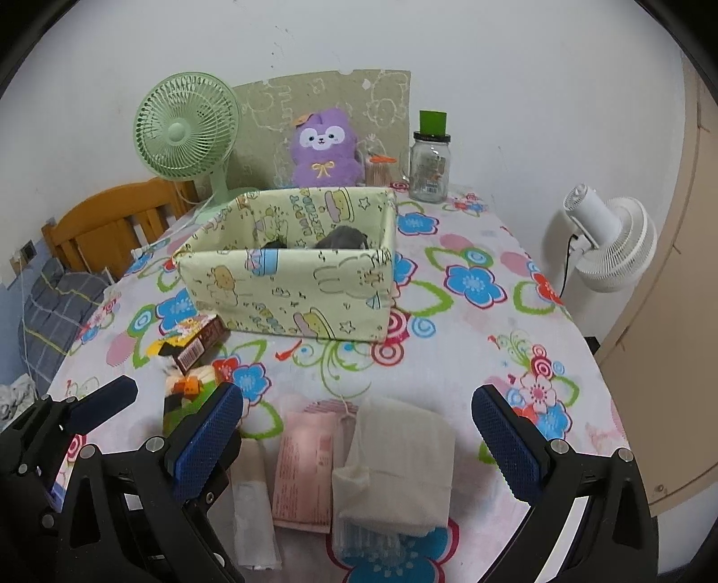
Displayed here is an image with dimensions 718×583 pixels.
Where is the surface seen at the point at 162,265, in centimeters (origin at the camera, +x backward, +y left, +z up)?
(-38.5, 33.3, 7.2)

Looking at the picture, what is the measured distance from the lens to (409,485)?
5.12 inches

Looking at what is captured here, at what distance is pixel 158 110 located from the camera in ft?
0.95

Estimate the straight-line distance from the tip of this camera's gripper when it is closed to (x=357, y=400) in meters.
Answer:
0.09

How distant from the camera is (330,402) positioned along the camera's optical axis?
21.3 centimetres

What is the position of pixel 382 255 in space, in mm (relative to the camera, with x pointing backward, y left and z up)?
(-189, -17, 36)

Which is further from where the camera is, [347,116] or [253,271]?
[347,116]

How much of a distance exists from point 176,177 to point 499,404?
575mm

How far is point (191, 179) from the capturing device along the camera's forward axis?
41.7cm

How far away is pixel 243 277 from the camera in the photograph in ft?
0.68

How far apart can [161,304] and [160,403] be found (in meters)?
0.16

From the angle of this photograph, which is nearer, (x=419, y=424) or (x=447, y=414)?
(x=419, y=424)

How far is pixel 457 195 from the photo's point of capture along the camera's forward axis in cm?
54.6

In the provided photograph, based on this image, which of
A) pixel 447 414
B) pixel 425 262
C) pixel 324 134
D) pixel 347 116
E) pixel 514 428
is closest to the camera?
pixel 514 428

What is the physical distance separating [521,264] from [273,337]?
1.136ft

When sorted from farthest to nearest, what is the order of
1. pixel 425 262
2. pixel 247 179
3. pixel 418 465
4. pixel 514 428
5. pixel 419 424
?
pixel 247 179
pixel 425 262
pixel 419 424
pixel 418 465
pixel 514 428

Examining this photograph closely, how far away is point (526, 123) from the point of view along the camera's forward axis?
1.539ft

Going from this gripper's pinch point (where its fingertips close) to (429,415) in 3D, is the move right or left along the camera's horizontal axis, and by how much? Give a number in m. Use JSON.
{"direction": "right", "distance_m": 0.049}

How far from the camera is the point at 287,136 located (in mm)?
538

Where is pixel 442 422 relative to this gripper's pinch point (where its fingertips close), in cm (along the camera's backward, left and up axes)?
(-5.0, -6.0, -4.6)

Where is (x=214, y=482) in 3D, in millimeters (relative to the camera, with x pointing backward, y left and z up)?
(-77, 53, -65)

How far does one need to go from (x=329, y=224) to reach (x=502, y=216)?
555mm

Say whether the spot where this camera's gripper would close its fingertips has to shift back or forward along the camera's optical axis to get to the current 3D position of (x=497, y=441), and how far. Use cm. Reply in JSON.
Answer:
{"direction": "back", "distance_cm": 4.8}

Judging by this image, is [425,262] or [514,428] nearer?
[514,428]

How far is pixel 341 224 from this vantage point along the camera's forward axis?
326mm

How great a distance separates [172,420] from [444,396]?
221 millimetres

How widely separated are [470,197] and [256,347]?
533mm
